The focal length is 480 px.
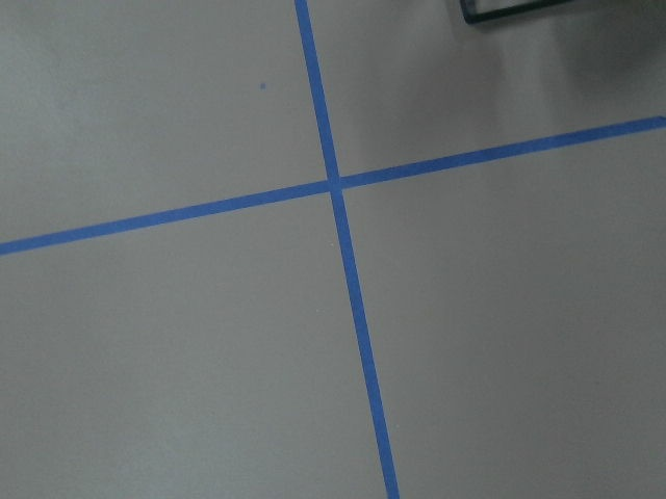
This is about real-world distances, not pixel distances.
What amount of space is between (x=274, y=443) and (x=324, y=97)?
0.293 meters

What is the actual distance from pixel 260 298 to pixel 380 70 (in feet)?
0.706

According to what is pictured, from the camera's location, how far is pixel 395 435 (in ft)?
1.309

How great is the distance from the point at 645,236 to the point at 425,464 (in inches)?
10.12

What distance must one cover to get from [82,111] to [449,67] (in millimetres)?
313

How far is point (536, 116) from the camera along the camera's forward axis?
0.393m

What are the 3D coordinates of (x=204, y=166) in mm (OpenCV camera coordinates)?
(-109, -72, 409)

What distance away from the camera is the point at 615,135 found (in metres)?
0.389

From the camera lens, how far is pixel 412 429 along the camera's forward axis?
0.398m

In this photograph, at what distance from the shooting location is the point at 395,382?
0.399 metres

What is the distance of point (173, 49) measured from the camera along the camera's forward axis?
16.19 inches

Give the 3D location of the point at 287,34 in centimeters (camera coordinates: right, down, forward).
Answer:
(-3.8, -18.2, 40.5)

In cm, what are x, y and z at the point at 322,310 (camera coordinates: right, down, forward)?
(-0.9, 4.9, 40.3)

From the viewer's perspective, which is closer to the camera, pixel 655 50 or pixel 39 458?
pixel 655 50

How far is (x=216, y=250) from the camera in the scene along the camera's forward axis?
40.8 centimetres

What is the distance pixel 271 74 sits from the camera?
40.6 cm

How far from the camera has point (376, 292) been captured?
400 mm

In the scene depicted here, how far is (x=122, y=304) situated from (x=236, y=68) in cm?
22.3

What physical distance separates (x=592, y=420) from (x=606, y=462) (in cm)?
3.5
